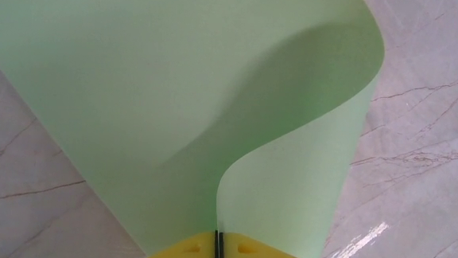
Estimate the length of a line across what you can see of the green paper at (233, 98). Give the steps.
Real size ≈ 11.4 cm
Edges: (15, 87), (367, 106)
Apparent size = √((367 − 15)² + (106 − 87)²) = 353 px
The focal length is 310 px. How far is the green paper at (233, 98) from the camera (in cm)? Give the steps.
Depth = focal length × real size ÷ apparent size = 310 × 11.4 ÷ 353 = 10.0 cm
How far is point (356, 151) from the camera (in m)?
0.119
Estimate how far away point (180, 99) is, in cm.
9.3
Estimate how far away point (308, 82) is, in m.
0.106
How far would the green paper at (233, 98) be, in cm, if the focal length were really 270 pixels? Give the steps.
Depth = focal length × real size ÷ apparent size = 270 × 11.4 ÷ 353 = 8.7 cm
